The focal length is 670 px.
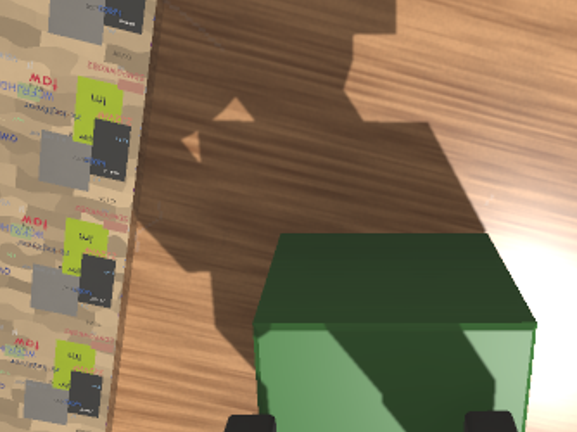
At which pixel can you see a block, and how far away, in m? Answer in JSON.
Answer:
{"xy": [384, 377], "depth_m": 0.101}

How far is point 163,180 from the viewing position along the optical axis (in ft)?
0.458

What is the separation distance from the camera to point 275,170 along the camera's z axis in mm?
137

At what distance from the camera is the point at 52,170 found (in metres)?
0.861

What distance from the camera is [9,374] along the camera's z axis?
0.957 meters

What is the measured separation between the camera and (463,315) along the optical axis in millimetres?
100

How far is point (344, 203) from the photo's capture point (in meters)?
0.138

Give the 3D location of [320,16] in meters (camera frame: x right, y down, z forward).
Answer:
(0.006, -0.036, 0.127)

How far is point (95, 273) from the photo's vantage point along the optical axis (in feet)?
2.948

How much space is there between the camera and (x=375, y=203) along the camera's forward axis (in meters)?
0.137
